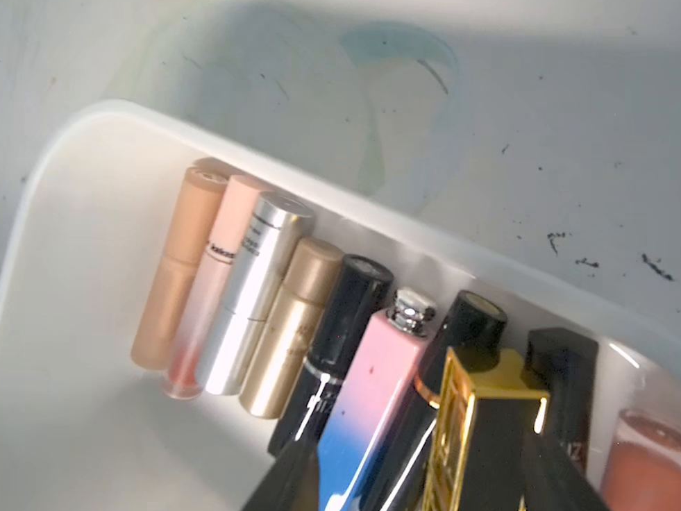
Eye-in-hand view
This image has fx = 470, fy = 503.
Question: What up/down adjustment of the end effector, in its own frame, centers it on the white storage box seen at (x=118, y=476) in cm? Format: JSON Positive means down.
Answer: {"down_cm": 10.9}

Question: Looking at this frame, should the TCP go left to align with the white storage box? Format: JSON
Answer: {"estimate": true}

